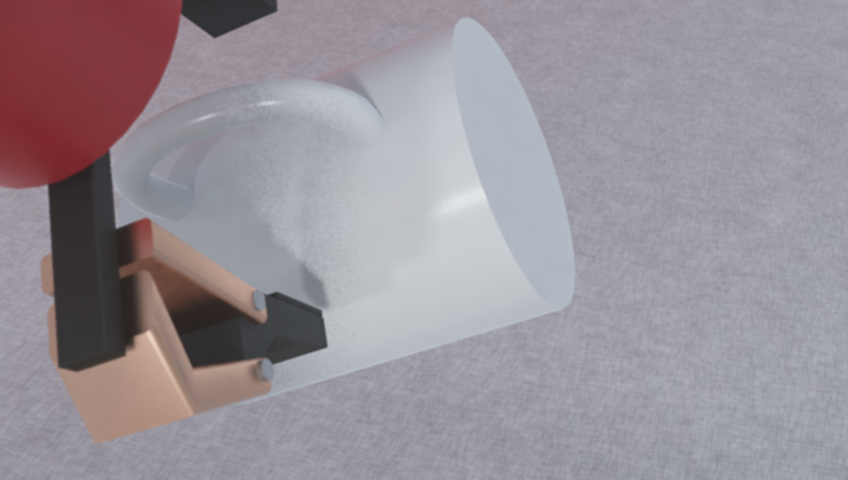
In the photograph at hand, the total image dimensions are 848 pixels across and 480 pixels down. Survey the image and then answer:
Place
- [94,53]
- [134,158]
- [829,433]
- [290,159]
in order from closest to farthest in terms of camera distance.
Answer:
1. [94,53]
2. [134,158]
3. [290,159]
4. [829,433]

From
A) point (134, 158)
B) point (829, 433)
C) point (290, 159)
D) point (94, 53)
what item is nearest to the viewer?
point (94, 53)

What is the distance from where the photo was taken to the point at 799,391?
1585 mm

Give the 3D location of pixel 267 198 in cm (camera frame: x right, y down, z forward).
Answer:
(-4.1, -1.1, 29.2)

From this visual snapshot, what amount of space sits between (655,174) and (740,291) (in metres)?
0.40

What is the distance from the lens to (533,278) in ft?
0.95

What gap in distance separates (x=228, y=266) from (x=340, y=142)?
1.76 inches

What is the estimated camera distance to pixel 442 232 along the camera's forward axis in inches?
10.93

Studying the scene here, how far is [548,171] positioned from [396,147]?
77 mm

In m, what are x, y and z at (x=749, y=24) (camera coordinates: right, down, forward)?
(0.813, -0.538, 2.812)

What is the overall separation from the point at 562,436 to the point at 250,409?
42.9 centimetres

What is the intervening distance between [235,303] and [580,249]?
67.31 inches

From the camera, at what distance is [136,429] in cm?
20.9

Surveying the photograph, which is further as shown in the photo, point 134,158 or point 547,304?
point 547,304

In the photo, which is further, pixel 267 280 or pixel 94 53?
pixel 267 280

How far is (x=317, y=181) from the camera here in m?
0.29

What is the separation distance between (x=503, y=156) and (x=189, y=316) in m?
0.10

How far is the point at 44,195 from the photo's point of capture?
2.08 m

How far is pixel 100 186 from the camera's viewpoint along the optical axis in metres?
0.21

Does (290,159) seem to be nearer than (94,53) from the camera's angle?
No

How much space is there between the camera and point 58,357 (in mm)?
200

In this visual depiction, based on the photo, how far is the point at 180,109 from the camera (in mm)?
263

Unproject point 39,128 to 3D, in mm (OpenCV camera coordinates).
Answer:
(-66, -19, 193)
